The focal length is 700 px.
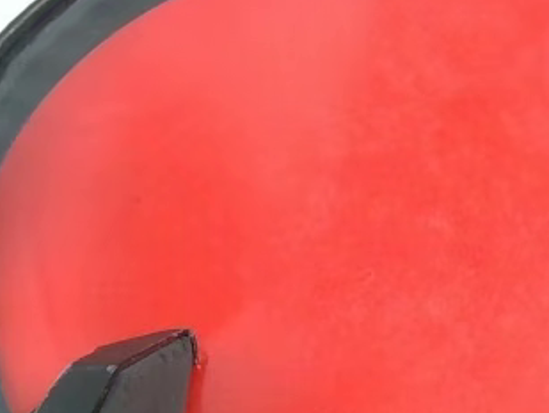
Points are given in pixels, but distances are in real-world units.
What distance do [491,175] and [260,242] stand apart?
43 millimetres

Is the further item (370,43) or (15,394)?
(370,43)

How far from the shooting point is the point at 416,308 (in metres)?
0.111

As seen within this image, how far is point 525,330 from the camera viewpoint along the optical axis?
10.6 cm

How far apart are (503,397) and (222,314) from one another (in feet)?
0.150

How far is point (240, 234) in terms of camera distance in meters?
0.122

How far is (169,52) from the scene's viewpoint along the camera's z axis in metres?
0.150

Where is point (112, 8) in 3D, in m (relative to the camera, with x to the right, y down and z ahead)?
(-0.033, -0.040, 0.157)

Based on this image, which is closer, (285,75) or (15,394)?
(15,394)

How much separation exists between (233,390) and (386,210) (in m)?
0.041

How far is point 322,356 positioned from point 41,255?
0.048m

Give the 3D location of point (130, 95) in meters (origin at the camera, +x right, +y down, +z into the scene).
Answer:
(-0.027, -0.021, 0.143)

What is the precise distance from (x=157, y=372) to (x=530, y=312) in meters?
0.059

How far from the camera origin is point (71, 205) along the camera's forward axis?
0.126m

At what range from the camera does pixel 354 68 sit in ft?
0.475

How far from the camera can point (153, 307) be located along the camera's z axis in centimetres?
11.4

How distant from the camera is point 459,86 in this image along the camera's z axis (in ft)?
0.461

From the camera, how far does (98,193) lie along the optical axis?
12.7 cm

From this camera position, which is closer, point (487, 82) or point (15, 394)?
point (15, 394)

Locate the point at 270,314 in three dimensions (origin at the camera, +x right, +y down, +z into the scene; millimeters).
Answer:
(0, 17, 112)
